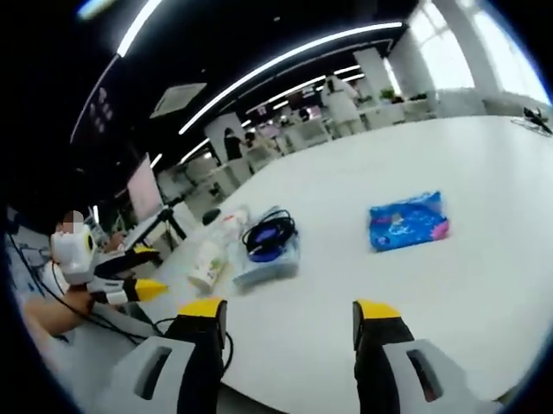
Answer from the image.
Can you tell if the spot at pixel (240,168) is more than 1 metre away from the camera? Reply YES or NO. YES.
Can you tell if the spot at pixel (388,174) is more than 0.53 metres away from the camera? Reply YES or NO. NO.
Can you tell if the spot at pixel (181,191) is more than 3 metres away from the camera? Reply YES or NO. YES.
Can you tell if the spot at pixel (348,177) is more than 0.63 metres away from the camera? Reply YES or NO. NO.
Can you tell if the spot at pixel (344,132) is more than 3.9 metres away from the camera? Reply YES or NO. NO.
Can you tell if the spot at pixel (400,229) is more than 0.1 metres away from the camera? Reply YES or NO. YES.
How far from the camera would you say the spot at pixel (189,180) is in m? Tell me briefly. Looking through the camera, the spot at pixel (189,180) is about 4.58 metres away.
